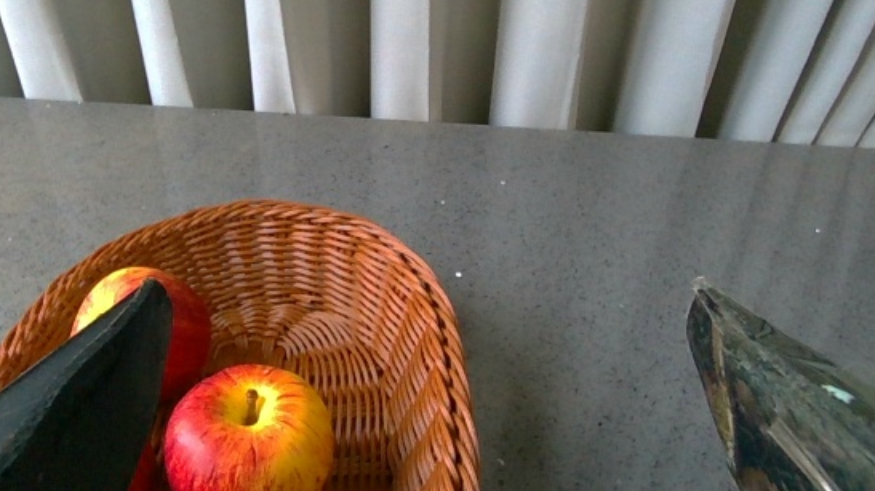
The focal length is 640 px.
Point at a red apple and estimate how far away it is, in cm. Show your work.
Pixel: (250, 435)
Endpoints: (168, 421), (325, 477)
Size in pixels = sqrt((325 - 168)^2 + (477 - 421)^2) = 167 px
True size ≈ 7.1 cm
Distance = focal length * true size / size in pixels = 640 * 7.1 / 167 = 27.2 cm
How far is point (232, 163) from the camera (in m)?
0.62
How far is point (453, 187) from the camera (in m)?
0.58
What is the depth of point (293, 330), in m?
0.40
